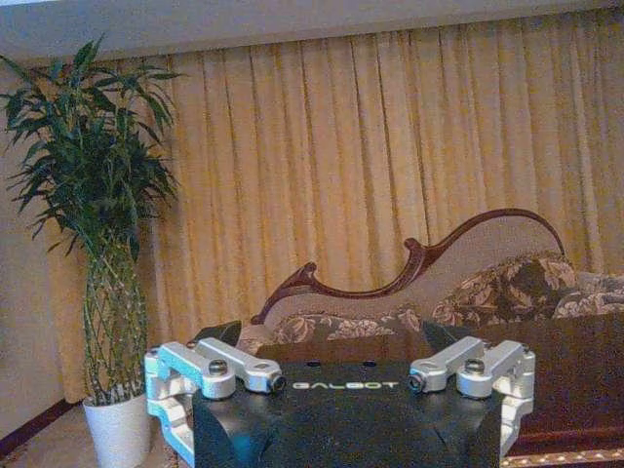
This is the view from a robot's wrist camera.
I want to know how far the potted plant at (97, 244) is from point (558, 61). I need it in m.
About 3.080 m.
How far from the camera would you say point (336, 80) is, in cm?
Around 258.5 cm.
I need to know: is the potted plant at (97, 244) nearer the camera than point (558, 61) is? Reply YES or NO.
YES
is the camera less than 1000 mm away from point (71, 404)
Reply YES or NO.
NO
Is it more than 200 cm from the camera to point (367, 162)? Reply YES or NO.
YES
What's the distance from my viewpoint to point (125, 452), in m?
1.866 m, roughly.
